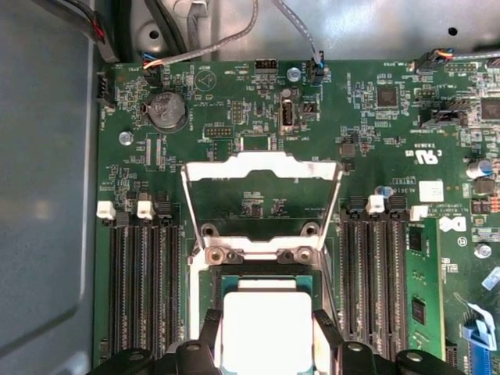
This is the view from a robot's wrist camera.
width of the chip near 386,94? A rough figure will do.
A grasp on the chip near 386,94 requires a jaw opening of about 1 cm.

